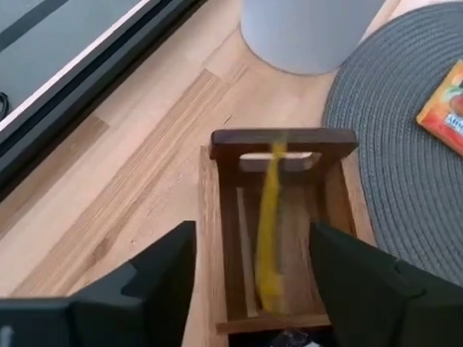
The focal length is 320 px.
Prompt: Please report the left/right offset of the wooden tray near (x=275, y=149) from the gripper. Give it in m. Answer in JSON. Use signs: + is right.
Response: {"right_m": 0.013}

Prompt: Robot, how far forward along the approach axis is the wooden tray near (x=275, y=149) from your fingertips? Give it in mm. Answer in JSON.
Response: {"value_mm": 49}

